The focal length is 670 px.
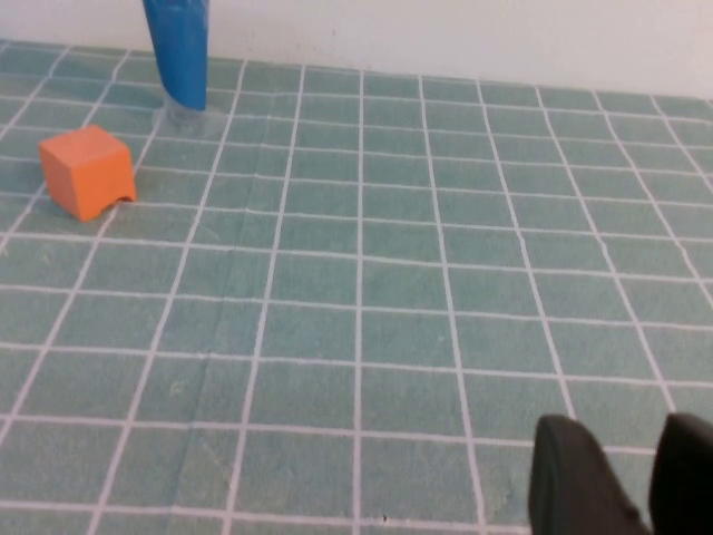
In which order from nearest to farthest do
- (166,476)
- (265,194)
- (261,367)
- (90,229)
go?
(166,476) → (261,367) → (90,229) → (265,194)

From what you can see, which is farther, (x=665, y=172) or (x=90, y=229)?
(x=665, y=172)

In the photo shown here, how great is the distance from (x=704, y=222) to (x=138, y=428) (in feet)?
1.236

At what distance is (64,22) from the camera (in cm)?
56.2

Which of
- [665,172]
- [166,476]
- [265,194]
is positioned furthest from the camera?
[665,172]

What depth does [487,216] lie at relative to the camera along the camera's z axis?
0.433 meters

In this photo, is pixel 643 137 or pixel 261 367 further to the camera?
pixel 643 137

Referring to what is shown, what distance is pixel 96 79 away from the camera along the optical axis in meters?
0.525

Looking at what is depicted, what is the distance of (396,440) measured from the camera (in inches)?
11.65

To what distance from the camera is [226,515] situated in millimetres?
262

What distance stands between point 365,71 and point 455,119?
0.100 m

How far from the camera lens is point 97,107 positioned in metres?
0.493

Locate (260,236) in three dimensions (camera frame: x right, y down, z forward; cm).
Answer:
(-5.1, -2.3, 39.6)

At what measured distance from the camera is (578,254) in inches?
16.22

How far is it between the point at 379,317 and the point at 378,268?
0.040 m

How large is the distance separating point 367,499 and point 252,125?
309 millimetres

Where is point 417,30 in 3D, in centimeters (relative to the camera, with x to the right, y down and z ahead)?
(5.7, -20.2, 55.7)

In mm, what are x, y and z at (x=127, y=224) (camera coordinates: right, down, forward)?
(-128, -30, 392)

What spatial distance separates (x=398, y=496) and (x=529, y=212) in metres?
0.233

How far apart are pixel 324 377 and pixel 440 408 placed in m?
0.056

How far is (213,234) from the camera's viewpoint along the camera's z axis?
39.3 centimetres

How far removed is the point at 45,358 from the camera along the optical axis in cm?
31.2

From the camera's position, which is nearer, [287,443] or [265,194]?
[287,443]
